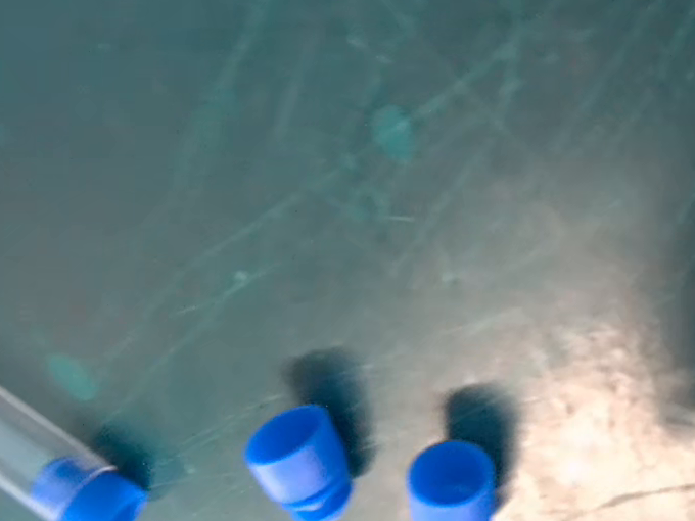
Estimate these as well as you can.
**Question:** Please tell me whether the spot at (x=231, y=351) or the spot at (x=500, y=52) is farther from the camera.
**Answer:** spot at (x=231, y=351)

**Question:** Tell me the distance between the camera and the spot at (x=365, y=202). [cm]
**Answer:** 12.4

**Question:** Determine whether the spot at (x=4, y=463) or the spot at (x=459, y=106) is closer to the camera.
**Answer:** spot at (x=459, y=106)

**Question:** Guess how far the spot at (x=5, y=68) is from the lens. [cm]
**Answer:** 15.7

